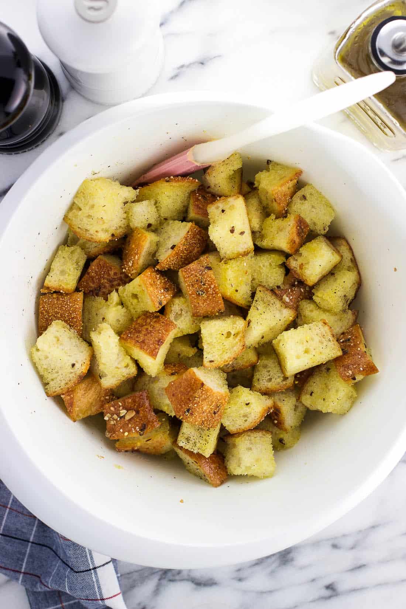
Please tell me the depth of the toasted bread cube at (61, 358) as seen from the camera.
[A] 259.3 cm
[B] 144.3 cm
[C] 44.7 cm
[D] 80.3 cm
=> [C] 44.7 cm
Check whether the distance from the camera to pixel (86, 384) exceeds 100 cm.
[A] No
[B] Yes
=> [A] No
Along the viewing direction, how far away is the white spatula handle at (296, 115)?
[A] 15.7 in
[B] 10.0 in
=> [A] 15.7 in
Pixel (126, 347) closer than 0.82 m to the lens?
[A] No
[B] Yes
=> [B] Yes
